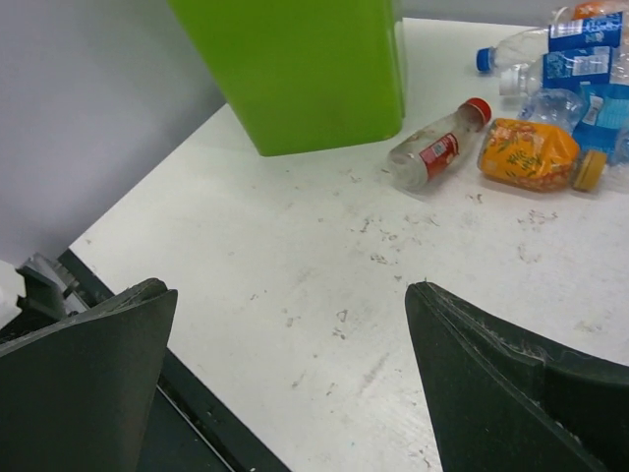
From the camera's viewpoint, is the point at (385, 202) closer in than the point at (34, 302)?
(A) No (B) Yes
(A) No
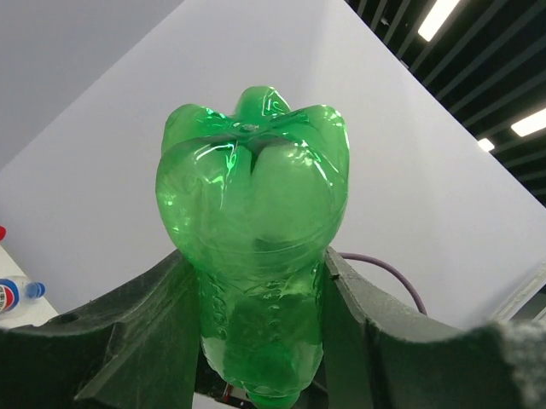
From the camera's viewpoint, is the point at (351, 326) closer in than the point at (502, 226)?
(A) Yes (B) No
(A) Yes
